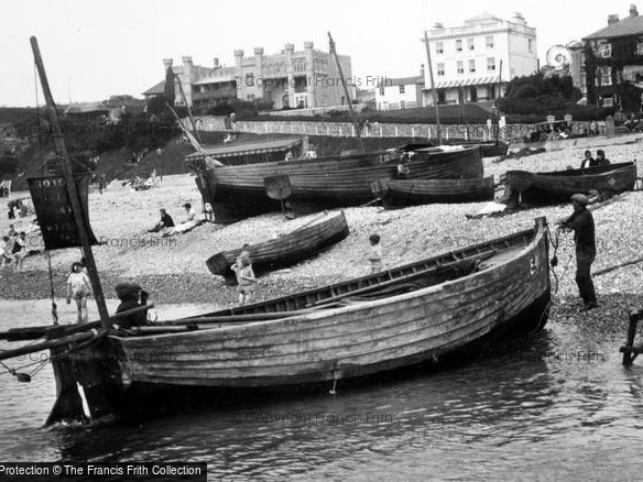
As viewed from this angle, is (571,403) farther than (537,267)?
No

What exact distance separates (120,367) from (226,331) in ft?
5.90

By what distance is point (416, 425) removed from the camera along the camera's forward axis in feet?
50.3

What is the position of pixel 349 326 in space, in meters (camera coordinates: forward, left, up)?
(16.27, -0.47, -1.43)

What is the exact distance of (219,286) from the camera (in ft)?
99.4

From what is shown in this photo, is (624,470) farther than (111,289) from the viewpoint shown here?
No

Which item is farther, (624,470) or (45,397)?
(45,397)

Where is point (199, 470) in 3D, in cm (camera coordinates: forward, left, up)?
(1411, 177, -334)

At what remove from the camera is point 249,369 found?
628 inches

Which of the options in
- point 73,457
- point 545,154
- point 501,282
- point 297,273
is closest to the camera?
point 73,457

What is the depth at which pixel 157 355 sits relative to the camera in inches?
611

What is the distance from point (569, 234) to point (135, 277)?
15.9 m

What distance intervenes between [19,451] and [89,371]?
1816 millimetres

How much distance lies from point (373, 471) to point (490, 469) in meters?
1.61

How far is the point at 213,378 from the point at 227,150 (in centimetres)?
3070

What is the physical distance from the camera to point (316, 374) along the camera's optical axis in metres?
16.5

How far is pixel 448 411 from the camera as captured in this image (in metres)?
15.9

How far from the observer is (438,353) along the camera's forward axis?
1767 cm

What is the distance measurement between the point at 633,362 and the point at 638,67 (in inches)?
2668

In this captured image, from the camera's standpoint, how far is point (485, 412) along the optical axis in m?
15.7

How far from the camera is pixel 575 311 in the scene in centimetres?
2110

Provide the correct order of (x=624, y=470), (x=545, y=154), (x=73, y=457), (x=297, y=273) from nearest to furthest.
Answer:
(x=624, y=470) → (x=73, y=457) → (x=297, y=273) → (x=545, y=154)

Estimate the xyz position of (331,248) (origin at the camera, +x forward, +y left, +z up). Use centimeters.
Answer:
(3207, -35, -24)
